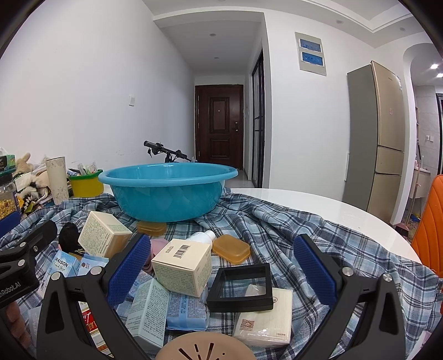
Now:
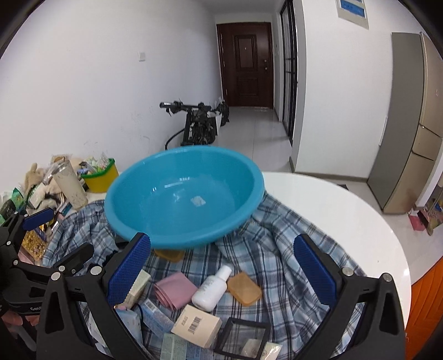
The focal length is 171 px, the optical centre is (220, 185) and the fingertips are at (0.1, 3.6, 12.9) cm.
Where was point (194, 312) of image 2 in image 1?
[181, 242]
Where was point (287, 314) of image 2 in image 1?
[282, 260]
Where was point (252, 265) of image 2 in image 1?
[235, 232]
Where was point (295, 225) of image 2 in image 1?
[269, 205]
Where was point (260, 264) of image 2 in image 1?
[242, 226]
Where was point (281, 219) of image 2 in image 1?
[256, 201]
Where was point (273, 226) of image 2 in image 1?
[249, 205]
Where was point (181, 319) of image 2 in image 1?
[166, 249]
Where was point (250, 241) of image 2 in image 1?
[230, 215]
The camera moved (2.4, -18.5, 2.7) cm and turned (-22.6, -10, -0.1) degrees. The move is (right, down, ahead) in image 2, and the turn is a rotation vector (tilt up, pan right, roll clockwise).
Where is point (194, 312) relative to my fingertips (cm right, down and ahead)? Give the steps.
In image 1: (181, 242)
Lens distortion: too large to triangulate
Estimated depth: about 18.2 cm
Right of the camera: about -3.5 cm
Down from the camera: about 17.3 cm
Offset = (right, down, depth) - fingertips = (-3.5, 17.3, 18.2) - (0.1, 3.6, 12.9) = (-3.6, 13.7, 5.3) cm
Would the fingertips close on that exact spot? no
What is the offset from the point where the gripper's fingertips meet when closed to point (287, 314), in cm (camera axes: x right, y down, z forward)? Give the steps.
In image 1: (282, 260)
Lens distortion: too large to triangulate
Estimated depth: about 19.8 cm
Right of the camera: about 10.6 cm
Down from the camera: about 20.5 cm
Offset = (right, down, depth) - fingertips = (10.6, 20.5, 19.8) - (0.1, 3.6, 12.9) = (10.5, 16.9, 6.9) cm
Would the fingertips close on that exact spot? no
